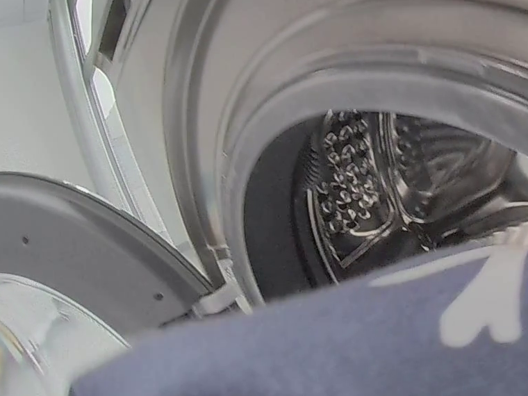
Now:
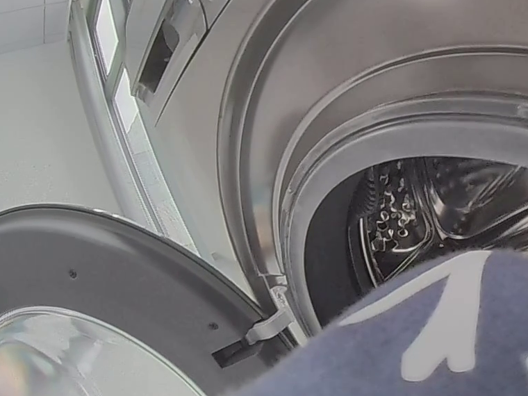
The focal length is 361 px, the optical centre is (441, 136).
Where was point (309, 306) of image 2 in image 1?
[252, 280]
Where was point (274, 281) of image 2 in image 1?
[222, 254]
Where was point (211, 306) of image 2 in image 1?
[157, 276]
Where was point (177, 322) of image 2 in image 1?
[125, 291]
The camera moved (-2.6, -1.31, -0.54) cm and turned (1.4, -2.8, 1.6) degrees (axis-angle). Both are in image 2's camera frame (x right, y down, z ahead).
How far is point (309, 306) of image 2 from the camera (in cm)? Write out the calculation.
In image 1: (252, 280)
Lens distortion: too large to triangulate
Estimated depth ≈ 24.9 cm
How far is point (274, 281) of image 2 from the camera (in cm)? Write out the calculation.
In image 1: (222, 254)
Lens distortion: too large to triangulate
Estimated depth ≈ 28.5 cm
